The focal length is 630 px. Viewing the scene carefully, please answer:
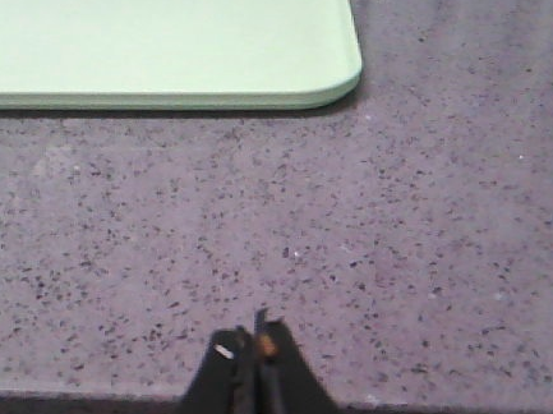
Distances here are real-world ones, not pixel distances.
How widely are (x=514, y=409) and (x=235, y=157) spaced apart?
0.150 meters

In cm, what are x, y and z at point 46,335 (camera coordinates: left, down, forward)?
(7.0, 3.9, 18.8)

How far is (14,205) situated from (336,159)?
0.437 ft

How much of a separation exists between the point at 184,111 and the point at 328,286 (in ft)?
0.460

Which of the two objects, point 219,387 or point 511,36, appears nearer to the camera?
point 219,387

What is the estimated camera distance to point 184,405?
8.5 cm

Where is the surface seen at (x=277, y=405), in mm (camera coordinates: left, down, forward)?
(0, 27, 85)

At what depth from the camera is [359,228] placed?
23.1cm

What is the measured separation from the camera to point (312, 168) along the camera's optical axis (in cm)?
26.5

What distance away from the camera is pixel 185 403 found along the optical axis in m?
0.086

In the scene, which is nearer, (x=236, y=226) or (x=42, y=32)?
(x=236, y=226)

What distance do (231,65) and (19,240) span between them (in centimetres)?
16.7

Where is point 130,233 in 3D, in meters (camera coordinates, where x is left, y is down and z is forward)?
(0.054, 0.010, 0.229)

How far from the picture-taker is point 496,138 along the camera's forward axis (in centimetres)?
28.3

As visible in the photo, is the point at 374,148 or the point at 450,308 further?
the point at 374,148

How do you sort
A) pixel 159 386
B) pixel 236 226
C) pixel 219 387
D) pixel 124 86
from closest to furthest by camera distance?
pixel 219 387, pixel 159 386, pixel 236 226, pixel 124 86

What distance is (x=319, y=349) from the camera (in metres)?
0.184

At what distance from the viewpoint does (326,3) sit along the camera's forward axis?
432 mm

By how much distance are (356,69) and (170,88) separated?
0.313ft

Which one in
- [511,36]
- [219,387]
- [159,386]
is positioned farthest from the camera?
[511,36]

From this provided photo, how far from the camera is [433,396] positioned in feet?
0.560

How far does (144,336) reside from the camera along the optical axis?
0.187 m

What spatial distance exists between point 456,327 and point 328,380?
0.044 metres
